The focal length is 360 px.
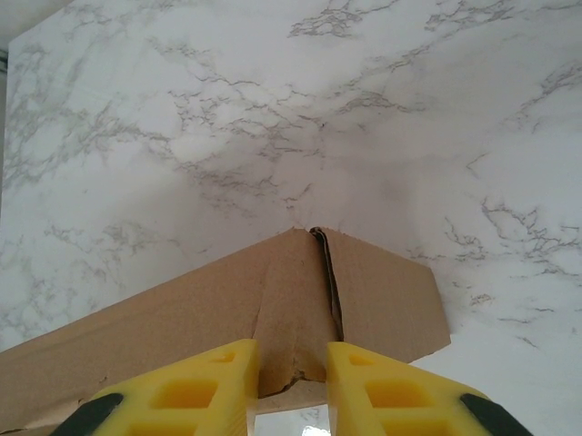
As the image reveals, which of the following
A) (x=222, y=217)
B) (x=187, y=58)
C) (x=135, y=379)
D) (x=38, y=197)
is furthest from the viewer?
(x=38, y=197)

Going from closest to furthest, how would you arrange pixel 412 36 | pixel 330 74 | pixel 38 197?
pixel 412 36
pixel 330 74
pixel 38 197

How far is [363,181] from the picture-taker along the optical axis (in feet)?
0.888

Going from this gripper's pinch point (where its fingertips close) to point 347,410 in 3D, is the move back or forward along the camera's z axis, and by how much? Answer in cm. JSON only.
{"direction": "back", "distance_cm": 3.1}

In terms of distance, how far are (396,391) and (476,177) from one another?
19.9 cm

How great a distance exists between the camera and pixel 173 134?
1.247 ft

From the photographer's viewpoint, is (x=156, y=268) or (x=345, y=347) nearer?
(x=345, y=347)

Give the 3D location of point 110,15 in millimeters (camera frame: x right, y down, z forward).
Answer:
(-231, -263, 453)

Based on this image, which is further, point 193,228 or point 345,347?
point 193,228

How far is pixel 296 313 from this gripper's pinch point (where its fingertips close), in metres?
0.012

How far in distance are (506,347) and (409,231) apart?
3.63 inches

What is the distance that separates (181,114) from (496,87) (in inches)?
11.39

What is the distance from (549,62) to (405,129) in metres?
0.091

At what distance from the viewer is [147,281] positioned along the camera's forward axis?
1.267ft

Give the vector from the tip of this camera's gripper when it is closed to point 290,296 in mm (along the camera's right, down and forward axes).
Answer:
(-1, -15, 6)

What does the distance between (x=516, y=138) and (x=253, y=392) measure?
22.4cm

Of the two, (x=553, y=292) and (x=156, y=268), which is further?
(x=156, y=268)

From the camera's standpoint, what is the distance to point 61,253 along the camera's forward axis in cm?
47.7

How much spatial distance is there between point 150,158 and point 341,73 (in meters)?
0.231

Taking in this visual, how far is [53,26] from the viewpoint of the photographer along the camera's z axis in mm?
526

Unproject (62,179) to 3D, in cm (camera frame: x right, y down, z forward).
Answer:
(-31.4, -5.7, 48.8)

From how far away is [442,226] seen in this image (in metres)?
0.241

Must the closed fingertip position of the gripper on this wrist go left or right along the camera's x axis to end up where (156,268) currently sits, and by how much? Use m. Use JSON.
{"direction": "left", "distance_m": 0.143}

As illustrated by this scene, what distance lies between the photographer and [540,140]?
8.48 inches

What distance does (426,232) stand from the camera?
246mm

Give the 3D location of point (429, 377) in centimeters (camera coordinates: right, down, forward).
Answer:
(2.7, 3.1, 7.0)

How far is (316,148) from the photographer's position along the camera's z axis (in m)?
0.293
